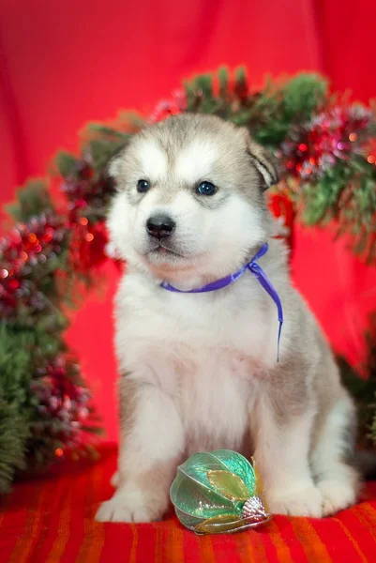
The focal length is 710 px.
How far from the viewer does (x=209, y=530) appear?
76.9 inches

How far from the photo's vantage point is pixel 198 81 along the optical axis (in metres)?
2.85

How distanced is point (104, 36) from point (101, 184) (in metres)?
1.13

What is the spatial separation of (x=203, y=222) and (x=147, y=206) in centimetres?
18

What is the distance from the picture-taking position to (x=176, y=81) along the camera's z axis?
3691 millimetres

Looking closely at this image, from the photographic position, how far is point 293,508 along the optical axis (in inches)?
84.3

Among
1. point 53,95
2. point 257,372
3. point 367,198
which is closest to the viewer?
point 257,372

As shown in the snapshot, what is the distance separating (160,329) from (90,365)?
1844mm

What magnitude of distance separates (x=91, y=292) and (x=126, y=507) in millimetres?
1068

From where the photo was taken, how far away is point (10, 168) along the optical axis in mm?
3645

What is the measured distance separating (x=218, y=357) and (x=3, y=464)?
794mm

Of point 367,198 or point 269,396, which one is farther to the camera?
point 367,198

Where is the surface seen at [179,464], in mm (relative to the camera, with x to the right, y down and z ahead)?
(-28, 604, 2344)

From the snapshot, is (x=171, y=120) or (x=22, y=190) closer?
(x=171, y=120)

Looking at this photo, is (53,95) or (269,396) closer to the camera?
(269,396)

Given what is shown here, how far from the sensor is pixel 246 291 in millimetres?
2264

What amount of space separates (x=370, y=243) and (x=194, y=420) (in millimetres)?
1061

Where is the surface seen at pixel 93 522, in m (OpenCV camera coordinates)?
(-0.28, 0.70, 2.07)

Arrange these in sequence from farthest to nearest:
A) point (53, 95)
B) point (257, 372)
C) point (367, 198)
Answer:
point (53, 95), point (367, 198), point (257, 372)

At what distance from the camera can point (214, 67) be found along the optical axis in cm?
366

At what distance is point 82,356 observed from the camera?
13.0 feet

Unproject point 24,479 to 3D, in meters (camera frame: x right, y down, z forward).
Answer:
(-0.62, 0.76, 2.71)

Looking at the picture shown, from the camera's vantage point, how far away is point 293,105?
2787mm
